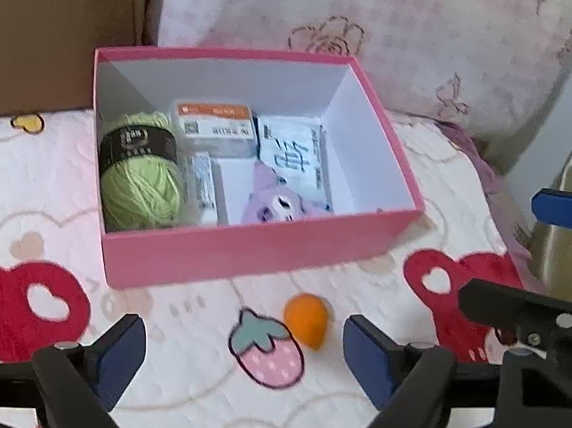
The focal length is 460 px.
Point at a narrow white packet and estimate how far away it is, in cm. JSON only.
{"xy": [202, 185], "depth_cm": 46.4}
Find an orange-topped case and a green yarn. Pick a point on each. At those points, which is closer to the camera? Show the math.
Orange-topped case: pixel (214, 127), depth ≈ 49.1 cm
Green yarn: pixel (140, 183), depth ≈ 39.0 cm
Compare the depths: 39.0 < 49.1
Answer: green yarn
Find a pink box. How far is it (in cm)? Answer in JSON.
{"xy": [265, 247], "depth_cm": 40.0}
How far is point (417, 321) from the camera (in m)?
0.480
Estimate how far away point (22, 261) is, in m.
0.412
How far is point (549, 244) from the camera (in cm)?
72.5
